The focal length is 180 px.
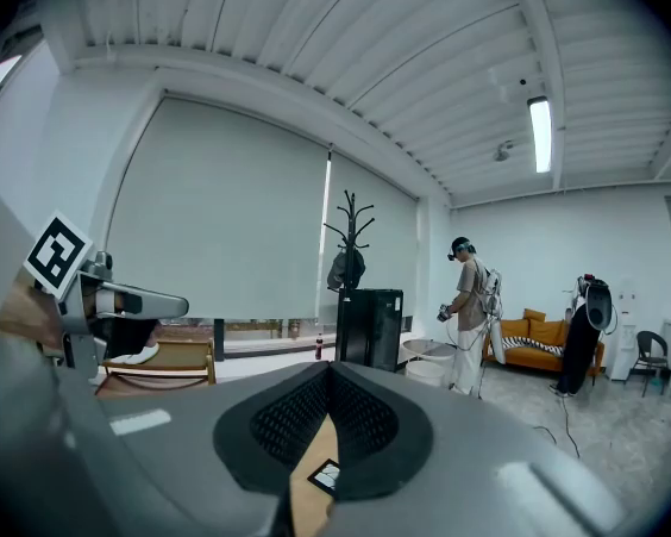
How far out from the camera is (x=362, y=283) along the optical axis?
6.098ft

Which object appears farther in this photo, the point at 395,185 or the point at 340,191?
the point at 395,185

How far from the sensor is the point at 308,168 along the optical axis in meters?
1.54

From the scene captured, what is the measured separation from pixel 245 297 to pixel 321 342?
0.71 m

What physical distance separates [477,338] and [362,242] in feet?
4.77

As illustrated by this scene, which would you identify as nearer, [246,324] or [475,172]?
[246,324]

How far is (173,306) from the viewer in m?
0.16

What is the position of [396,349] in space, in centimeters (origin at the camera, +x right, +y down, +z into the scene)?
(49.4, 64.7, 132.9)

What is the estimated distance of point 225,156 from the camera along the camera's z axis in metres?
1.13

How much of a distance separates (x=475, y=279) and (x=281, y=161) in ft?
6.40

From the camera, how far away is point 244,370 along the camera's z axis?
1065 millimetres

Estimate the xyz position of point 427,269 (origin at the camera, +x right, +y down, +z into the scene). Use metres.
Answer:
(1.282, 0.012, 2.351)

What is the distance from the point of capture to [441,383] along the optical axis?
1490 mm

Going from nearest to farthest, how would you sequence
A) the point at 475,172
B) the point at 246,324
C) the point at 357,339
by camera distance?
the point at 357,339 → the point at 246,324 → the point at 475,172

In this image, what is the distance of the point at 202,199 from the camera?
3.471ft

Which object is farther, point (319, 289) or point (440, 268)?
point (440, 268)

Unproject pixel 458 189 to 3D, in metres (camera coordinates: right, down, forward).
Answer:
(2.051, -1.317, 2.546)

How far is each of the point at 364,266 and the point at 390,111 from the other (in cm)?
159.6

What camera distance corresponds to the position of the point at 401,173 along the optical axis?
82.10 inches

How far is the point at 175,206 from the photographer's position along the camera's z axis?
95.0cm

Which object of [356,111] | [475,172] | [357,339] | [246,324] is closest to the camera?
[357,339]

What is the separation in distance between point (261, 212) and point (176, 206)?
618 mm

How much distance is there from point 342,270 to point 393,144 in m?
1.72
